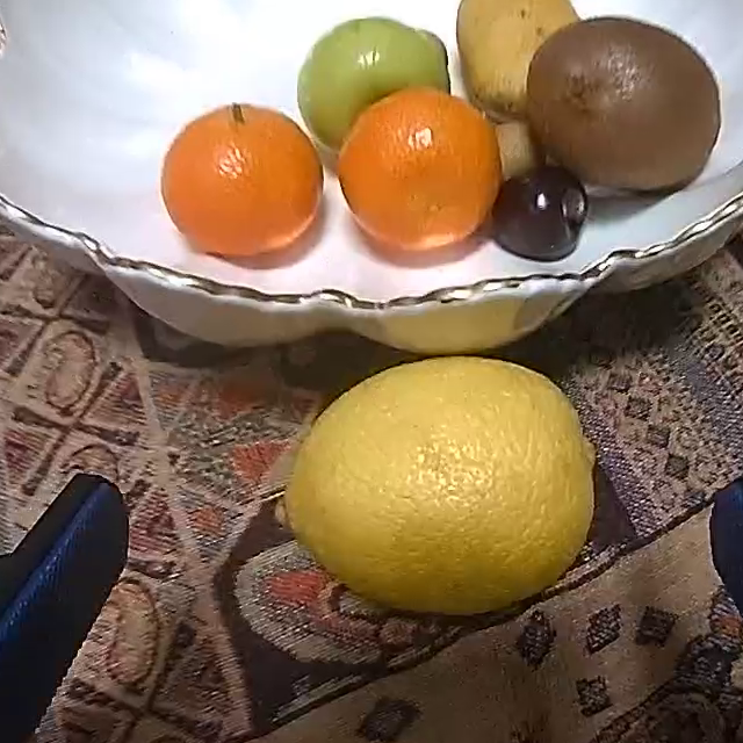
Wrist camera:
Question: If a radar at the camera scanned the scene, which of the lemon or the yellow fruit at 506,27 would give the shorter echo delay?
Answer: The lemon.

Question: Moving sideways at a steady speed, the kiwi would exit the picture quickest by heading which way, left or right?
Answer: Right.

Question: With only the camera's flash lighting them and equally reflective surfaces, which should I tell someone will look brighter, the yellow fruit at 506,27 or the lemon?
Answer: The lemon.

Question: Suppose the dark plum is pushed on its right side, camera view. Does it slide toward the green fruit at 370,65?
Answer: Yes.

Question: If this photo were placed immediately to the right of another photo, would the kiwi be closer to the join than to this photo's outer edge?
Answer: No.

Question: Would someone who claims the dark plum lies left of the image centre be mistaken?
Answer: Yes.

